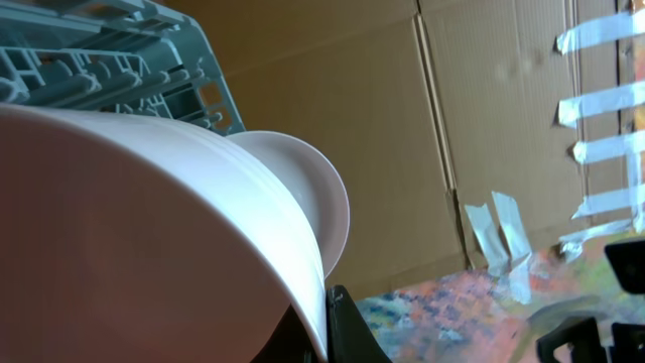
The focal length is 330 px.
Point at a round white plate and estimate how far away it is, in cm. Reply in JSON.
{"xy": [300, 166], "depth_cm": 33.0}
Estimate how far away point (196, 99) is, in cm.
42.1
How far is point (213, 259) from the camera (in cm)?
11.5
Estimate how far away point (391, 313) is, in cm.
83.2
